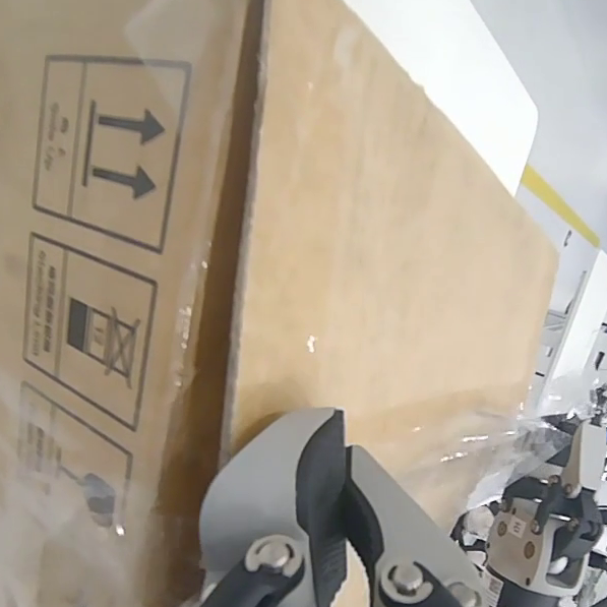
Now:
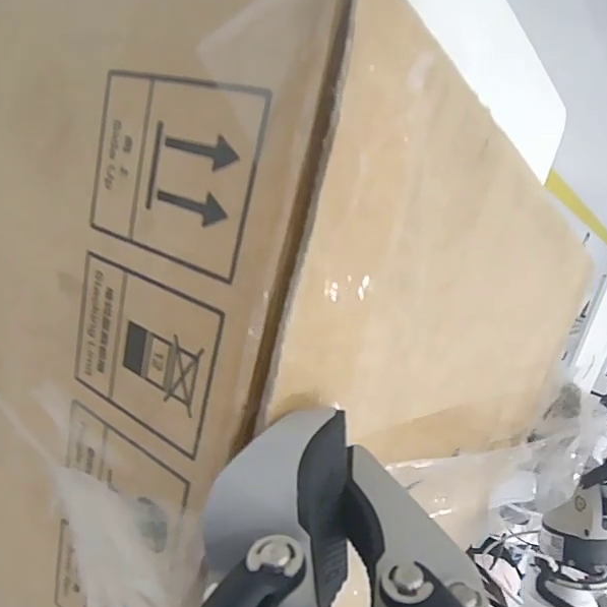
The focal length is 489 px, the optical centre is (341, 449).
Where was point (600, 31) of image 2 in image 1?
[575, 30]
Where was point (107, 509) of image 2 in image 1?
[69, 492]
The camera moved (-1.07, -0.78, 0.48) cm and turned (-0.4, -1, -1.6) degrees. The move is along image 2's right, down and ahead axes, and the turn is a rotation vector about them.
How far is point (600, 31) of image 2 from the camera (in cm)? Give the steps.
Same point in image 1: (575, 30)
Lens distortion: too large to triangulate
Depth ≈ 228.0 cm
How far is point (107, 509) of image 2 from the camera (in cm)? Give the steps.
Same point in image 1: (69, 492)
Lens distortion: too large to triangulate
Depth ≈ 13.4 cm
